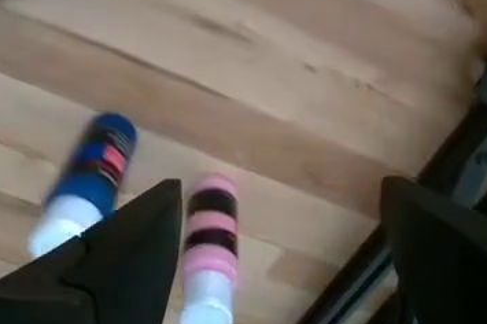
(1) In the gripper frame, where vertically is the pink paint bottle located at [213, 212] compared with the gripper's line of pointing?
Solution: Estimate: 3.7 inches down.
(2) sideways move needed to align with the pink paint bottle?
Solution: For the pink paint bottle: 1.2 inches left.
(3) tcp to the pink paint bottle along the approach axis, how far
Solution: Still 5.5 inches.
